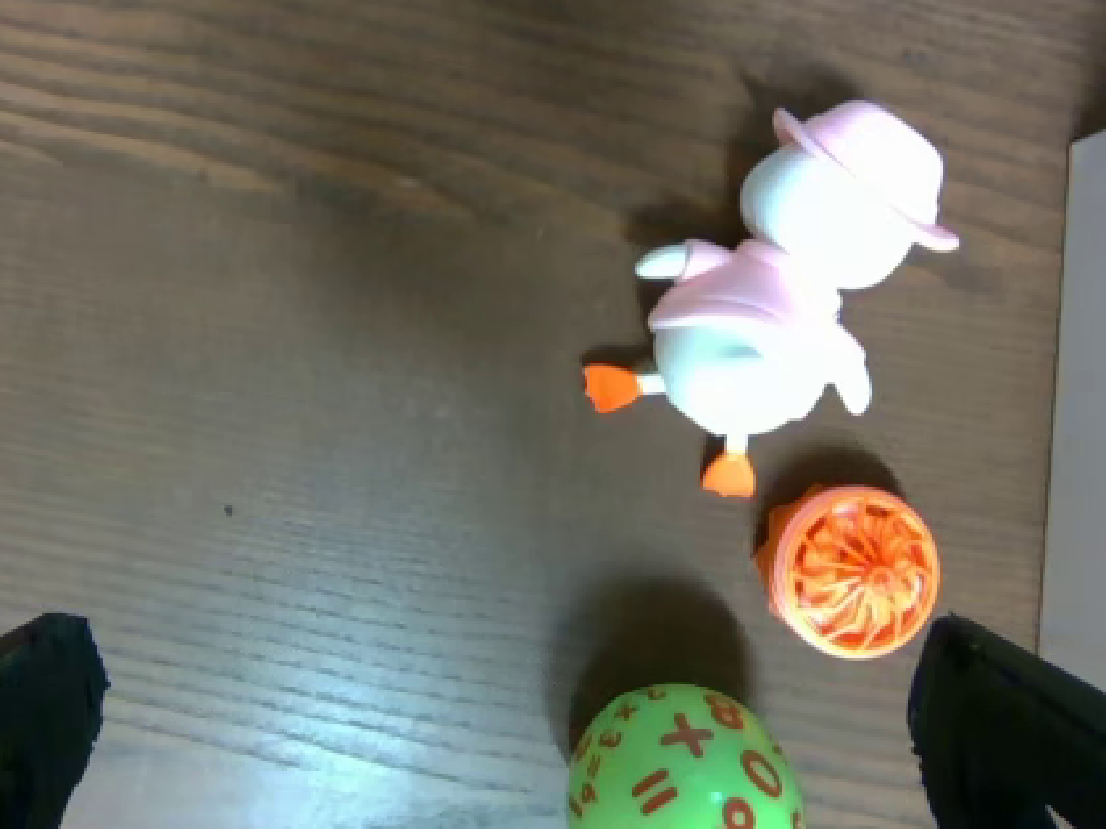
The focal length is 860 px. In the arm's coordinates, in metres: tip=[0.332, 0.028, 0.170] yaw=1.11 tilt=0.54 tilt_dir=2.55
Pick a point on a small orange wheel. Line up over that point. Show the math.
Small orange wheel: at (849, 561)
Spot straight below the gripper: (444, 511)
Gap right in the image ≈ 0.121 m
Gap up in the image ≈ -0.012 m
Image right, in the arm's axes = (cos(yaw), sin(yaw)) = (cos(1.11), sin(1.11)) = (0.445, 0.896)
Image up, in the arm's axes = (-sin(yaw), cos(yaw)) = (-0.896, 0.445)
Move = gap right · image right + gap up · image up = 0.121 · (0.445, 0.896) + (-0.012) · (-0.896, 0.445) = (0.065, 0.103) m
Target = tip + move = (0.332, 0.028) + (0.065, 0.103) = (0.397, 0.131) m
Length of the move = √(0.065² + 0.103²) = 0.122 m
Lined up to begin with (within 0.02 m)? 0.122 ≥ 0.02, so no
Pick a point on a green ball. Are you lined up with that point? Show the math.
Green ball: at (680, 767)
Spot straight below the gripper: (444, 511)
Gap right in the image ≈ 0.060 m
Gap up in the image ≈ -0.060 m
Image right, in the arm's axes = (cos(yaw), sin(yaw)) = (cos(1.11), sin(1.11)) = (0.445, 0.896)
Image up, in the arm's axes = (-sin(yaw), cos(yaw)) = (-0.896, 0.445)
Move = gap right · image right + gap up · image up = 0.060 · (0.445, 0.896) + (-0.060) · (-0.896, 0.445) = (0.080, 0.027) m
Target = tip + move = (0.332, 0.028) + (0.080, 0.027) = (0.412, 0.055) m
Length of the move = √(0.080² + 0.027²) = 0.084 m
Lined up (within 0.02 m)? 0.084 ≥ 0.02, so no
